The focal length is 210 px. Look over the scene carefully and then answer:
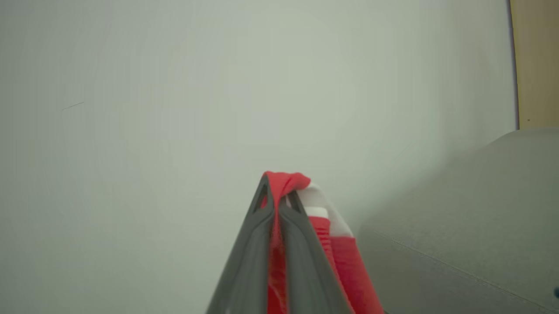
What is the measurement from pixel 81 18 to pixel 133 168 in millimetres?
395

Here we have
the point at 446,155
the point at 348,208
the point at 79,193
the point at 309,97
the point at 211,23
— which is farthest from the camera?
the point at 446,155

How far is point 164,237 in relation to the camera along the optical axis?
23.95 inches

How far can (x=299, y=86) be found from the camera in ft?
2.427

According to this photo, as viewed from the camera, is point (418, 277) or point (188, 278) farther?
point (188, 278)

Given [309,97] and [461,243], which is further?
[309,97]

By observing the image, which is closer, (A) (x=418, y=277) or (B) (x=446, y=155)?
(A) (x=418, y=277)

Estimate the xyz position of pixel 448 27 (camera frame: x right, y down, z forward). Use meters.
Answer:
(0.854, -0.626, 1.028)

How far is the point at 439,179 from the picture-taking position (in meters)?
0.686

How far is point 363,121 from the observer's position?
0.860m

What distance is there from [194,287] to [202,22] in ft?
2.603

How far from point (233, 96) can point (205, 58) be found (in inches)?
5.18

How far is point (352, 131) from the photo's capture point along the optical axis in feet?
2.771

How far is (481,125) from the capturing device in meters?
1.219

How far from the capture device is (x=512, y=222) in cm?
40.1

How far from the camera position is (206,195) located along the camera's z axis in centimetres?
64.8

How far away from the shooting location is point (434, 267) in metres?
0.421

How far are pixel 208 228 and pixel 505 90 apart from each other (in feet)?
6.191

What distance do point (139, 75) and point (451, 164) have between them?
4.710 feet

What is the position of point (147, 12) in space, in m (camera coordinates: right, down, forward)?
(-0.349, -0.372, 0.553)

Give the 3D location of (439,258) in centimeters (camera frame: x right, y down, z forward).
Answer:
(32.5, 21.6, 41.9)

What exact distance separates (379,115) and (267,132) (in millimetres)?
499

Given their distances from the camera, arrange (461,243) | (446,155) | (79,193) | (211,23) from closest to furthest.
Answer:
(461,243) < (79,193) < (211,23) < (446,155)
